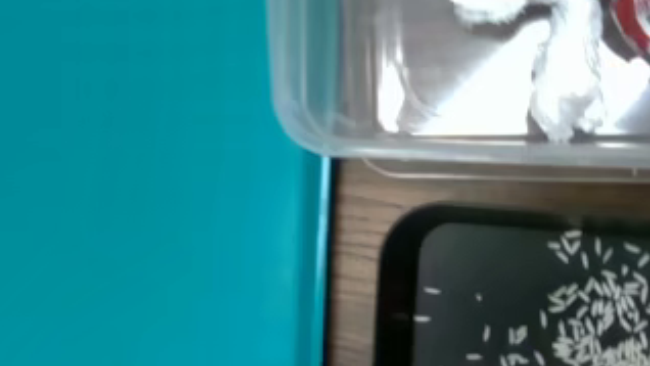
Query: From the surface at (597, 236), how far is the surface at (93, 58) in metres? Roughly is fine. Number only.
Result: 0.26
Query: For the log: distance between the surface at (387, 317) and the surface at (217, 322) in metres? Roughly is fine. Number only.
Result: 0.08
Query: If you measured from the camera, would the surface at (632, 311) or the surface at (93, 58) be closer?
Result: surface at (632, 311)
